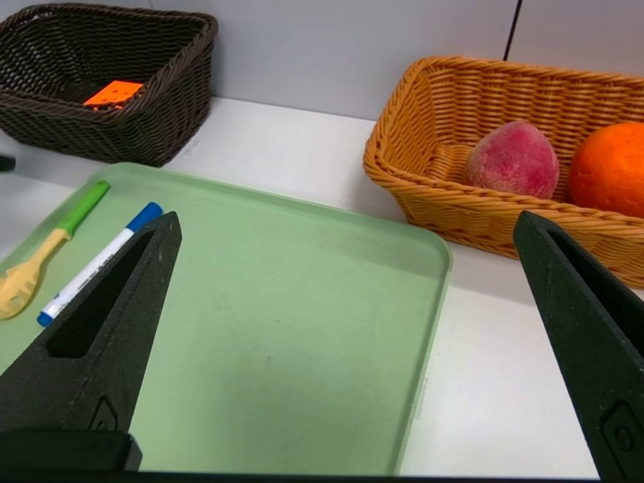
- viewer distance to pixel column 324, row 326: 13.4 inches
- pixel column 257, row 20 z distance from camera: 18.9 inches
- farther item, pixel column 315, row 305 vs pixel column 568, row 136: pixel column 568, row 136
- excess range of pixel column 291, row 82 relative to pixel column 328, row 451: 9.6 inches
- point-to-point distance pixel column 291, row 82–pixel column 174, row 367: 14.0 inches
